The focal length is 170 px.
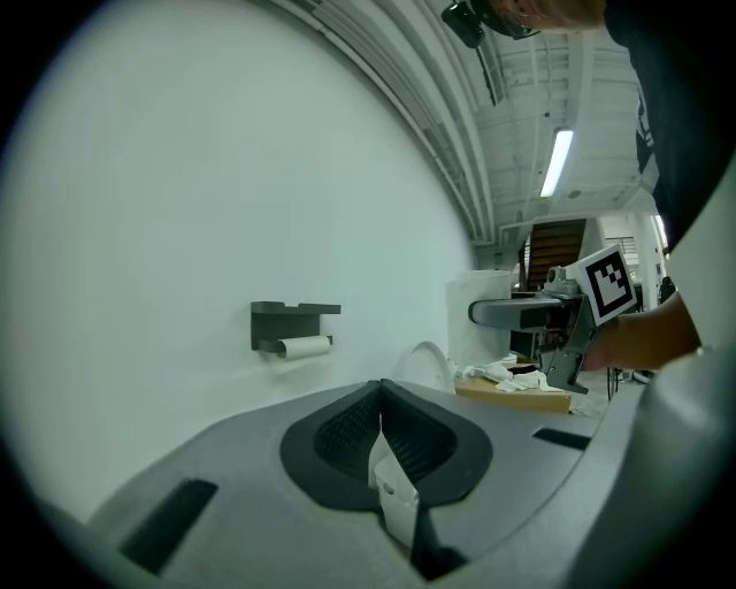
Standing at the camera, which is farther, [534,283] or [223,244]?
[534,283]

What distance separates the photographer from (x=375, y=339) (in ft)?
2.018

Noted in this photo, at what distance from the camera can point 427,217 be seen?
117.4cm

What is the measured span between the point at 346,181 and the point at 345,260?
299 mm

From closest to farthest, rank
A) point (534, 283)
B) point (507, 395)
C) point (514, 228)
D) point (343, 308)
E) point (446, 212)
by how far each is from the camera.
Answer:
point (343, 308)
point (507, 395)
point (446, 212)
point (514, 228)
point (534, 283)

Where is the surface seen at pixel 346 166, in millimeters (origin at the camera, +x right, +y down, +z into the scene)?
(-100, -465, 557)

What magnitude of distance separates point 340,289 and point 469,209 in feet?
9.338

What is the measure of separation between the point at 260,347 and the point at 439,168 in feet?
7.502

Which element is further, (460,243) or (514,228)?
(514,228)

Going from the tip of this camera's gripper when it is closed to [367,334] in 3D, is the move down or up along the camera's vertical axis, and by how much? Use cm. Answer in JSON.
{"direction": "down", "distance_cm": 9.3}

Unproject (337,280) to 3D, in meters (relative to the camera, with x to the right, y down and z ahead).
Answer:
(-0.106, -0.034, 0.502)

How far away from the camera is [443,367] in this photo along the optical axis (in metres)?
0.710

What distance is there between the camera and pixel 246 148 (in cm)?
29.0

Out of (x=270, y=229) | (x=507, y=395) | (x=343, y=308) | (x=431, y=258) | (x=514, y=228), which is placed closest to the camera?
(x=270, y=229)

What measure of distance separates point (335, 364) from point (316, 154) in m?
0.648

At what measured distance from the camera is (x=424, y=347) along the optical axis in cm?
67.2

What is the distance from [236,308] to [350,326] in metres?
0.316

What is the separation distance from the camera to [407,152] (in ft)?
3.493

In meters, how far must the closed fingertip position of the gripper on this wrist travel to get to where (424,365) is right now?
0.635

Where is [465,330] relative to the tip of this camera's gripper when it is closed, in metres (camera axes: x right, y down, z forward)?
(0.103, -0.006, 0.084)

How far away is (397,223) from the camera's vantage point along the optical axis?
2.679 feet

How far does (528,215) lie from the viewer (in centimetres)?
260.0

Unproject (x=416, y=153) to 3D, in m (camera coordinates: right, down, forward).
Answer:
(0.367, -1.179, 1.229)

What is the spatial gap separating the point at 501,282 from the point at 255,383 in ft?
1.527

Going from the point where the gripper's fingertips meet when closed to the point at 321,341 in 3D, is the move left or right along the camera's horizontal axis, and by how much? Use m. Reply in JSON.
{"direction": "left", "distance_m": 0.117}

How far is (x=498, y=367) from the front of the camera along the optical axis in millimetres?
951

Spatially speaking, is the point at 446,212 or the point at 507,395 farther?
the point at 446,212
